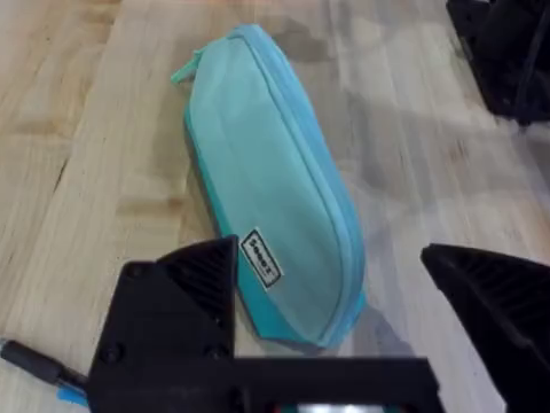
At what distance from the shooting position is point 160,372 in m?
0.096

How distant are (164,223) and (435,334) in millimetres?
201

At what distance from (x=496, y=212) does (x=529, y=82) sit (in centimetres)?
17.4

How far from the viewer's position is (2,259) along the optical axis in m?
0.253

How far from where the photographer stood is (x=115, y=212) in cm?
28.7

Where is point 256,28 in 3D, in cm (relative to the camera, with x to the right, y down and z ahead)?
(-1.3, -12.2, 28.7)

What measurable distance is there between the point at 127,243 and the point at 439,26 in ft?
1.406

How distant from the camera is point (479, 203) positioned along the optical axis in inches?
14.35

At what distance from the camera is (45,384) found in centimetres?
22.3

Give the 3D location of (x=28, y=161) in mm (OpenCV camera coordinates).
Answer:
(-181, -33, 294)

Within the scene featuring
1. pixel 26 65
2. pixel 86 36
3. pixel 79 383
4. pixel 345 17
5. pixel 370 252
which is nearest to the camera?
pixel 79 383

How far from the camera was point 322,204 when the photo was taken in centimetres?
21.1

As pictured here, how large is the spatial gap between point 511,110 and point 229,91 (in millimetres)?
309

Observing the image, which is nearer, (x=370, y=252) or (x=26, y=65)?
(x=370, y=252)

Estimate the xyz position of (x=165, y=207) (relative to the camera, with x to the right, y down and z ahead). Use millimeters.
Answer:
(-80, 0, 298)

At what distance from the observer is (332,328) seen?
0.229 metres

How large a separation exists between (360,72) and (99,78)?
248 millimetres

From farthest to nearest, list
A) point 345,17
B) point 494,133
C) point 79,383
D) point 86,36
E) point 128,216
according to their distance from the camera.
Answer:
point 345,17, point 494,133, point 86,36, point 128,216, point 79,383

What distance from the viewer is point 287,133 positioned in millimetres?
238

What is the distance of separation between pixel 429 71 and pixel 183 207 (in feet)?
0.991

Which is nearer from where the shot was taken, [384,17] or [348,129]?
[348,129]

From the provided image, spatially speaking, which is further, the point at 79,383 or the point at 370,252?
the point at 370,252

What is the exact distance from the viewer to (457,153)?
0.392 meters
